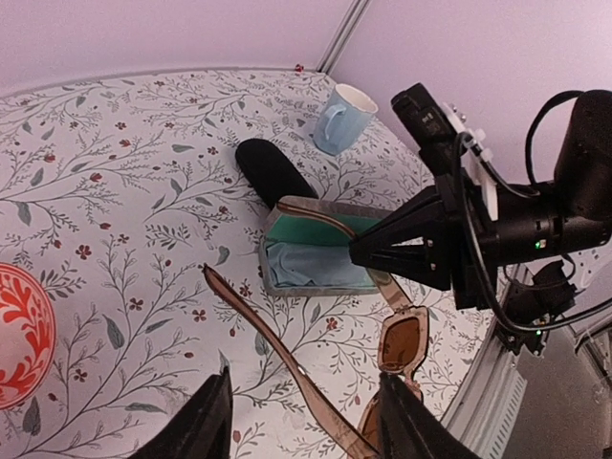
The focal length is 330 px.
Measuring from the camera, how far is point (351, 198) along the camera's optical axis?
0.519 meters

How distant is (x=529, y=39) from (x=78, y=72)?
0.885 m

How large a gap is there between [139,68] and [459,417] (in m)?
0.758

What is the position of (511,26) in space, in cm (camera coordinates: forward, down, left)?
(52.2, -43.5, -45.5)

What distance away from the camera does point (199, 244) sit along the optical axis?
346mm

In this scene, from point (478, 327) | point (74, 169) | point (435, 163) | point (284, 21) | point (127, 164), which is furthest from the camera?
point (284, 21)

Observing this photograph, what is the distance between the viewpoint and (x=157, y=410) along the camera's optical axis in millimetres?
224

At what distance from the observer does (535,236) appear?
7.04 inches

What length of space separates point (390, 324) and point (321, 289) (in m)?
0.109

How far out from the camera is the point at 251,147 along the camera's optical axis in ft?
1.444

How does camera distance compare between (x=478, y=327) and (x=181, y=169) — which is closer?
(x=181, y=169)

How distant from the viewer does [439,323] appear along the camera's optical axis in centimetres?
42.7

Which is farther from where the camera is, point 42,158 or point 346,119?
point 346,119

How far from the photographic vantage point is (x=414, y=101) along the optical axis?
6.66 inches

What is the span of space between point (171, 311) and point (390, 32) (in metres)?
0.808

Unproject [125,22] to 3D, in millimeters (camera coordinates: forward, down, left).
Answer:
(420, -341, 298)

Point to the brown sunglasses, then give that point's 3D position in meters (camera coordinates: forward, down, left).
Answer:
(401, 343), at (0.241, 0.095, -0.078)

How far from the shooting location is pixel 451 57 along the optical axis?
645mm
